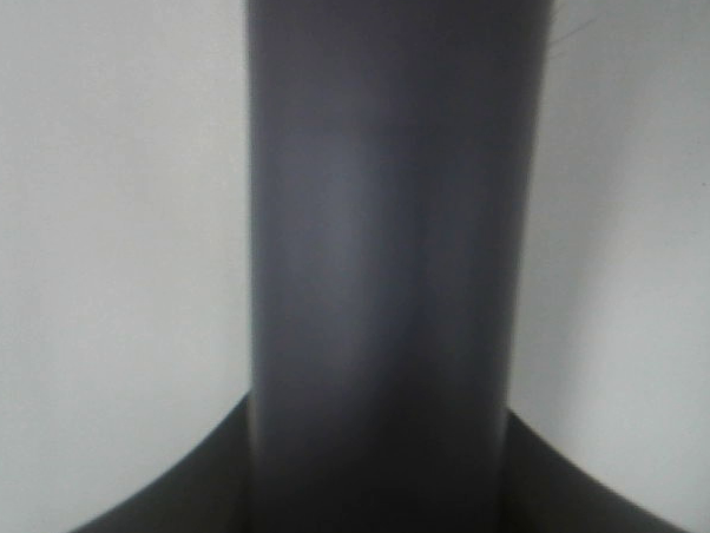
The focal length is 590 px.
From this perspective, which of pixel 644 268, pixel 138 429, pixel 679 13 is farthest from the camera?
pixel 138 429

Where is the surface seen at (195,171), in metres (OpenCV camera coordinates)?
(-0.057, -0.034, 0.210)

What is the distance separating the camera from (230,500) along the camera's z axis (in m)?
0.07

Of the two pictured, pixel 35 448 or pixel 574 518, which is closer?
pixel 574 518

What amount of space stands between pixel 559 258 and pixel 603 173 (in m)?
0.03

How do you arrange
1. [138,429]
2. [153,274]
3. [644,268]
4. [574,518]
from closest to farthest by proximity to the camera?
[574,518] < [644,268] < [153,274] < [138,429]

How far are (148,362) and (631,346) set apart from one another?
0.19 m

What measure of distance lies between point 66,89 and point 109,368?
112 millimetres

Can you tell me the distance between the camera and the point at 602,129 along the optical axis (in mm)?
187

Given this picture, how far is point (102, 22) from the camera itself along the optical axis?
194mm

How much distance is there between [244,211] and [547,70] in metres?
0.11

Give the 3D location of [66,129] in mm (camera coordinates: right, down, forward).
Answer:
(-102, -49, 209)

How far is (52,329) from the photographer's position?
0.24m

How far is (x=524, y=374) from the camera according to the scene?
0.22m

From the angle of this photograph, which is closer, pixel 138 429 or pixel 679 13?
pixel 679 13

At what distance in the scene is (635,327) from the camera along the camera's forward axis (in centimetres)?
21.1

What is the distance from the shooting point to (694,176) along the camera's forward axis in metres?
0.19

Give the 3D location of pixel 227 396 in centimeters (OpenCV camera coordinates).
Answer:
(-5.3, 5.3, 24.6)

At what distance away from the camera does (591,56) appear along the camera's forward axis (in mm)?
179

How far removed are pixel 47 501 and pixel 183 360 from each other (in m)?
0.11

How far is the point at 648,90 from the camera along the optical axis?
7.11 inches

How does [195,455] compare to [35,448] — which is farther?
[35,448]

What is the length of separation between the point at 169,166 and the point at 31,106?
2.03 inches
